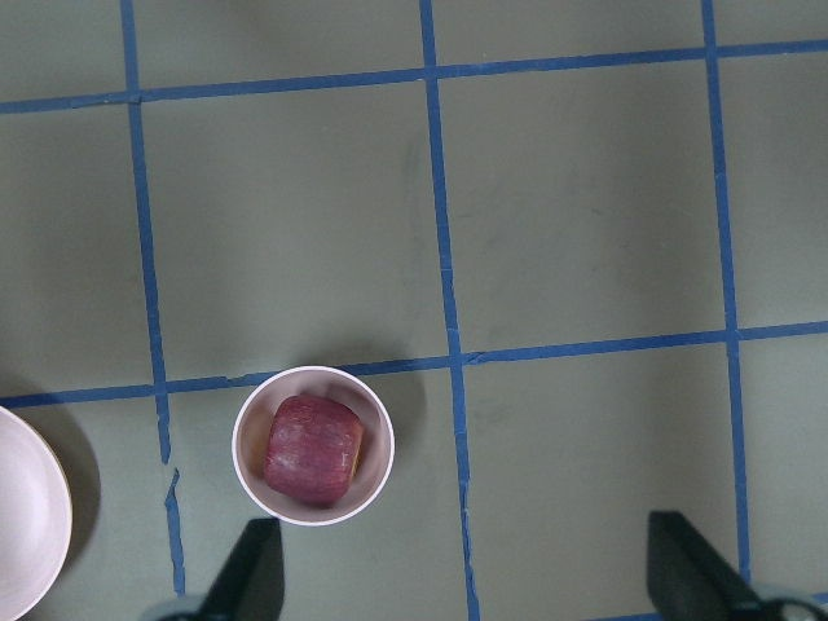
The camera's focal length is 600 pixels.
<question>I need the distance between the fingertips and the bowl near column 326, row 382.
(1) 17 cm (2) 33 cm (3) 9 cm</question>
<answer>2</answer>
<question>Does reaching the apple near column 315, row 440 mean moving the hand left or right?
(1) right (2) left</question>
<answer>2</answer>
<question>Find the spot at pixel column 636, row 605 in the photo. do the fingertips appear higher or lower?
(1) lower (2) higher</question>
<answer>2</answer>
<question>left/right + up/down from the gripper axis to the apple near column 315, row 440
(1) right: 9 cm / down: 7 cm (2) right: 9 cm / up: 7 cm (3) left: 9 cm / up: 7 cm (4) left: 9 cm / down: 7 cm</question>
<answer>4</answer>
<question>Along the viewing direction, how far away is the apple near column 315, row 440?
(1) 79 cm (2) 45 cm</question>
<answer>2</answer>
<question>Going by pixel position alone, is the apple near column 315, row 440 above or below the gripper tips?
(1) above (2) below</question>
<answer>1</answer>
